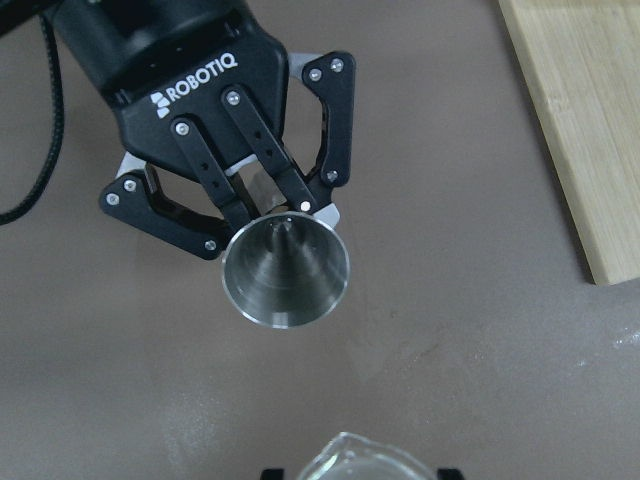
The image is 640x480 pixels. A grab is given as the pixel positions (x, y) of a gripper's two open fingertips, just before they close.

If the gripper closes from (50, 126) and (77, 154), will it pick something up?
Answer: Yes

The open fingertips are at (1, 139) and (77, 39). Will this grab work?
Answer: Yes

